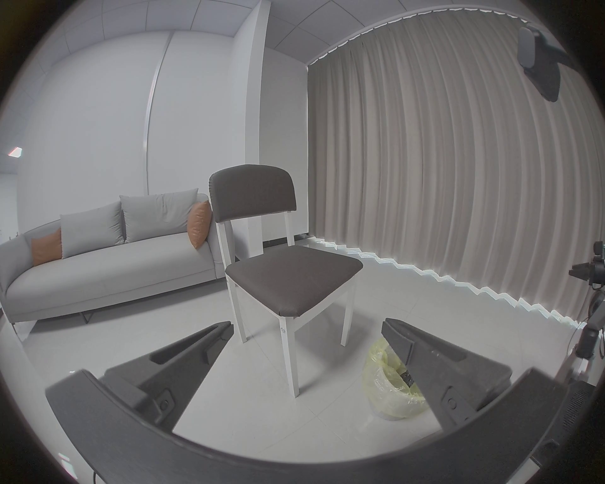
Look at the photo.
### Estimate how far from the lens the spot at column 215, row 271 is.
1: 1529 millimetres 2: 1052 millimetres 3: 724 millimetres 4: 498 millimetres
2

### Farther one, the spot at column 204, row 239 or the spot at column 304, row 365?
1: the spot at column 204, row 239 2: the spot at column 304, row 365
1

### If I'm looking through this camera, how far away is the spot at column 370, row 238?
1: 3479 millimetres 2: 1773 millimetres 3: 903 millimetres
2

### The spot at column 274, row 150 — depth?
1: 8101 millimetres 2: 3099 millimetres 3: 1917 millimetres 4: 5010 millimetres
3

